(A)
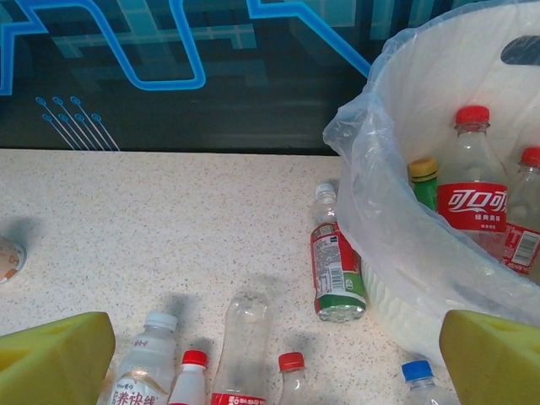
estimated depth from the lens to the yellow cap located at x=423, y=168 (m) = 0.382
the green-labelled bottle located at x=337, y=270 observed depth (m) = 0.410
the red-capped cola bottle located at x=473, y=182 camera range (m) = 0.312
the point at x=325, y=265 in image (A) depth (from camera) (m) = 0.420
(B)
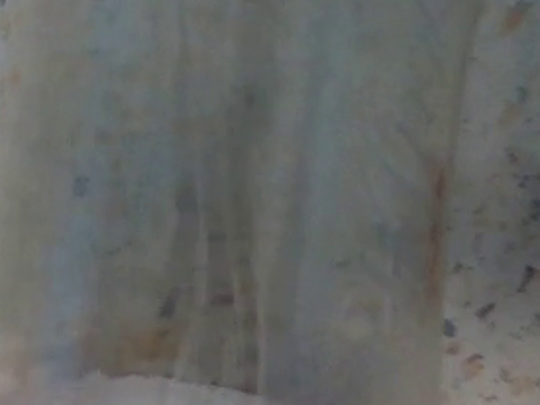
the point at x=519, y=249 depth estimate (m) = 0.135
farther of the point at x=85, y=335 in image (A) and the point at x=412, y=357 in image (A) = point at x=412, y=357 in image (A)
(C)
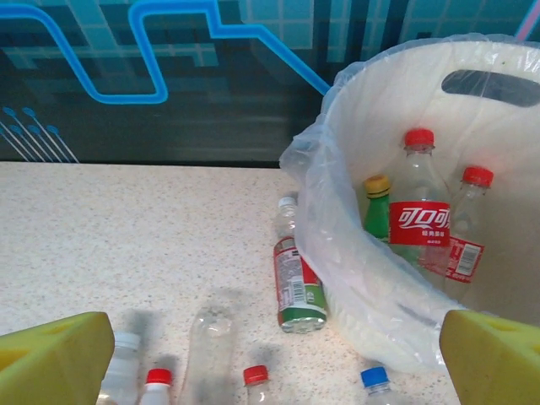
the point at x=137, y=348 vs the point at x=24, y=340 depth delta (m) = 0.352
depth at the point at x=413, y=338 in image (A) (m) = 0.362
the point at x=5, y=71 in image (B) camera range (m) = 0.121
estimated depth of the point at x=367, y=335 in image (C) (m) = 0.363
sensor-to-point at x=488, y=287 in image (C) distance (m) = 0.408
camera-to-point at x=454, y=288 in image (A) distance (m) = 0.200
